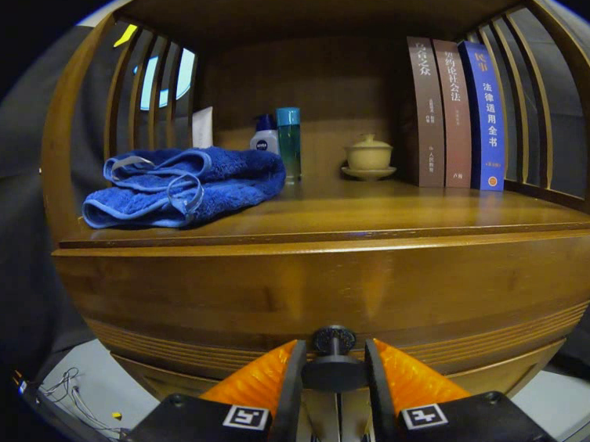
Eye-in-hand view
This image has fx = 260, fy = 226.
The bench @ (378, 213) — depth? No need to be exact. The depth of the bench @ (378, 213) is 17 centimeters.
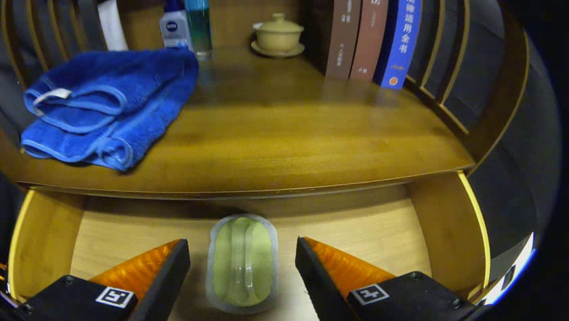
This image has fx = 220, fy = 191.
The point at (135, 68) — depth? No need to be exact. The depth of the point at (135, 68) is 15 centimeters.
